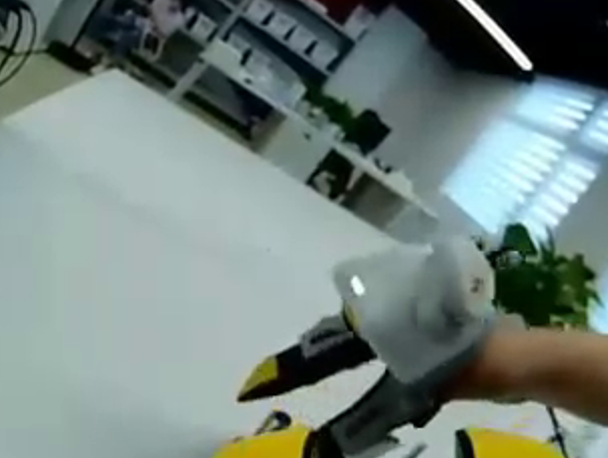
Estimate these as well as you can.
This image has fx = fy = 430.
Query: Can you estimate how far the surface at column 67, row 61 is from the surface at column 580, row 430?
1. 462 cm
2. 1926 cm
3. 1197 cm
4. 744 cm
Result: 1. 462 cm
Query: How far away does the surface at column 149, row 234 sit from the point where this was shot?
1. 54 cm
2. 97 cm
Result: 1. 54 cm
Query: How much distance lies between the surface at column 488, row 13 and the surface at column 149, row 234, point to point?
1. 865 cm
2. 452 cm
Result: 2. 452 cm
